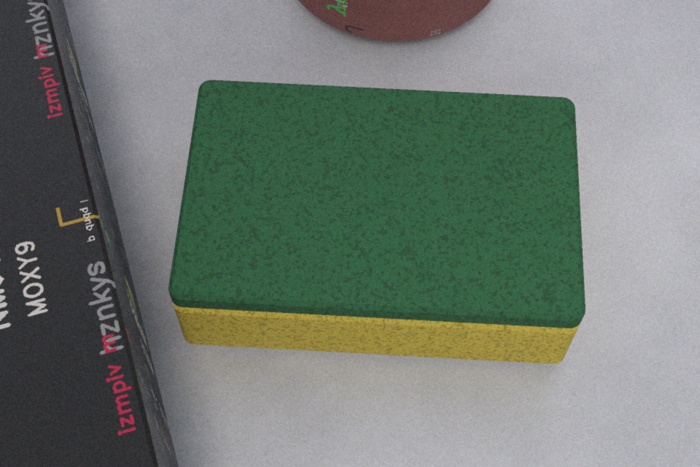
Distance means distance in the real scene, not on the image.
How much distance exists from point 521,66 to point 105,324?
15.6cm

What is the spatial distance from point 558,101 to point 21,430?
0.491 feet

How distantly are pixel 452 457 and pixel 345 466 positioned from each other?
0.03 m

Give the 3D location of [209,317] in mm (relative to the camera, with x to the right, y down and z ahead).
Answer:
(-33, 20, 251)

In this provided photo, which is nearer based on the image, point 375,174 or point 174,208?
point 375,174

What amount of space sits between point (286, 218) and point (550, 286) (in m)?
0.06

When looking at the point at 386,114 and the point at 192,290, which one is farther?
the point at 386,114

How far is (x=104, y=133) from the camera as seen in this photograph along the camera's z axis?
0.978 feet

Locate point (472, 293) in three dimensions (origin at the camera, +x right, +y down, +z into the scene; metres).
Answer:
(0.028, 0.014, 0.243)

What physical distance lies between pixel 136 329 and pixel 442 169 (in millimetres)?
81

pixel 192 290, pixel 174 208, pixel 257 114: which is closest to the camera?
pixel 192 290

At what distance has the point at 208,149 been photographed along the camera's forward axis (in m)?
0.26

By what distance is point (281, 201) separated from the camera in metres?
0.26

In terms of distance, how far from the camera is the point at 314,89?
270 millimetres

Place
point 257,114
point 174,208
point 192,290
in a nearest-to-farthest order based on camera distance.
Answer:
1. point 192,290
2. point 257,114
3. point 174,208

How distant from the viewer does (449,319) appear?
0.24 metres

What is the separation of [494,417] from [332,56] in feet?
0.38

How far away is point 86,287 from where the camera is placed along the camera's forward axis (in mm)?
210

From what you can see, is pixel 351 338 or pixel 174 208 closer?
pixel 351 338

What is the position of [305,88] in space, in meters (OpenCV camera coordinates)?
(-0.011, -0.036, 0.270)

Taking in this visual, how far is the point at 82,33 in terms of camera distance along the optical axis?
31.5 cm

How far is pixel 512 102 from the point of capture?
26.9cm

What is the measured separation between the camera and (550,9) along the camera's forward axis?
0.32m
